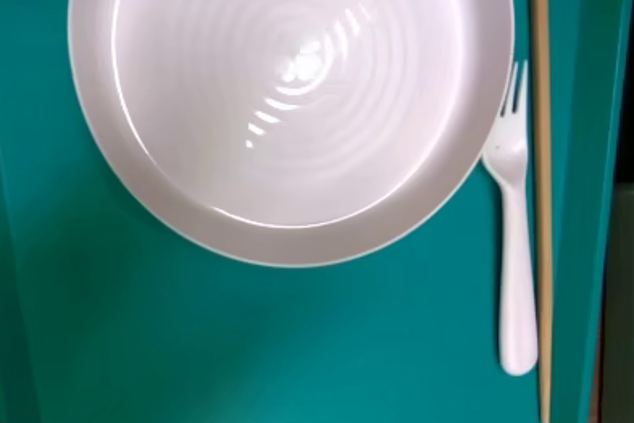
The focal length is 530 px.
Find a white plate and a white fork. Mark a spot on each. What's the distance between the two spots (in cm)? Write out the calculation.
White plate: pixel (291, 96), depth ≈ 23.6 cm
White fork: pixel (505, 154), depth ≈ 25.2 cm
Gap across the image ≈ 10.6 cm
Depth gap = 25.2 - 23.6 = 1.6 cm
Distance = √(gap across the image² + depth gap²) = √(10.6² + 1.6²) = 10.7 cm
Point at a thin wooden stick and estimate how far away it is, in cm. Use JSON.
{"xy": [541, 136], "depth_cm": 25.4}
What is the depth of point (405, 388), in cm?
28.3
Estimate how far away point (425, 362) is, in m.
0.28
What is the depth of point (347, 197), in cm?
24.9
